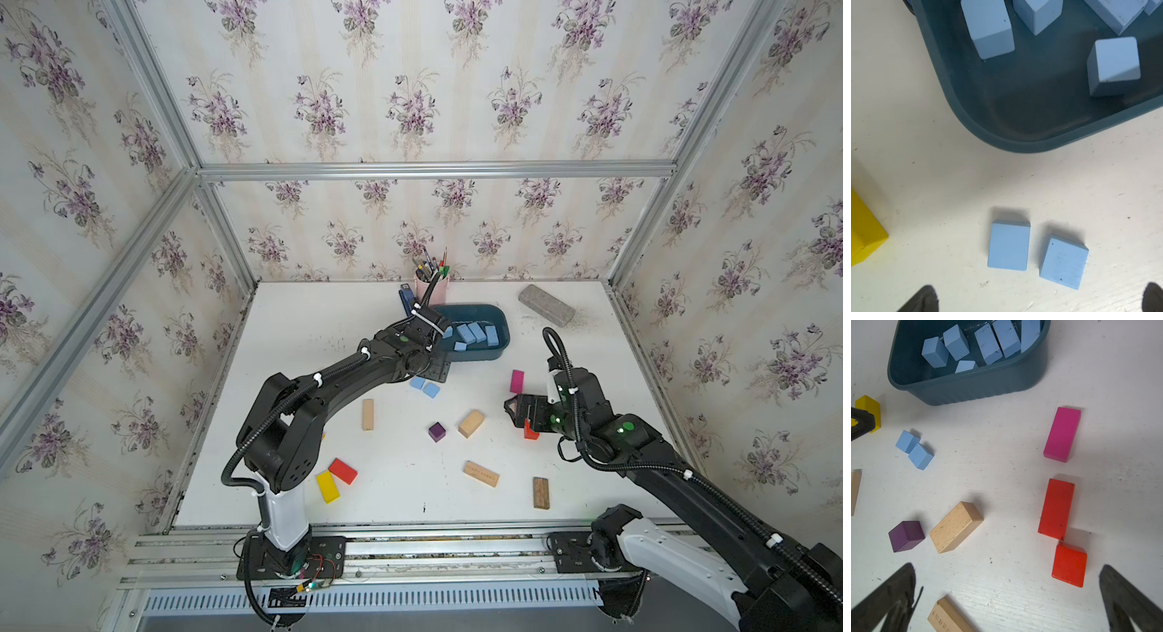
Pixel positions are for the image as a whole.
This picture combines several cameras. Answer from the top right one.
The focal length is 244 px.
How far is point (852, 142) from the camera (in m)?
0.197
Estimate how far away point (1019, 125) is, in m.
0.196
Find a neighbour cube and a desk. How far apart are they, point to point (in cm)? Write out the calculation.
Neighbour cube: pixel (1063, 262), depth ~ 17.8 cm
Desk: pixel (1131, 190), depth ~ 19.7 cm
Gap in the image plane ~ 7.3 cm
Depth gap = 19.7 - 17.8 = 1.9 cm
Straight-line distance = sqrt(gap in the image plane**2 + depth gap**2) = sqrt(7.3**2 + 1.9**2) = 7.5 cm
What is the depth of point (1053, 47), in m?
0.203
